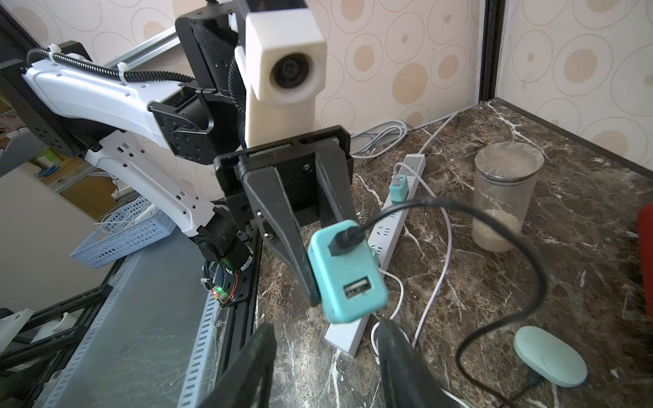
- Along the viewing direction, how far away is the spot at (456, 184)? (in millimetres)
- 488 mm
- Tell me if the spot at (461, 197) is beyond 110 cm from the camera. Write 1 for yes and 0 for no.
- 0
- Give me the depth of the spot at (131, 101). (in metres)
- 0.245 m
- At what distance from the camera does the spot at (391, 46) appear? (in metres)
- 0.602 m
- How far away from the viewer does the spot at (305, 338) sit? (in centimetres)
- 38.8 cm
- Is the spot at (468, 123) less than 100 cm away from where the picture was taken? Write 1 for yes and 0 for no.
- 1
